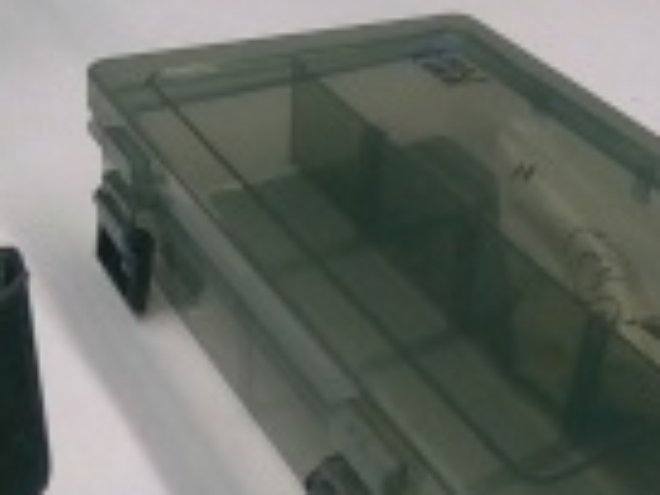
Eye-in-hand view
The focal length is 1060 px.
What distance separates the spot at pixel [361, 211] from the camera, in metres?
0.318 m
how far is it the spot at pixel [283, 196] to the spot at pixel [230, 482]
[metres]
0.118 m
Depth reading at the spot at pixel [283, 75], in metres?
0.330 m
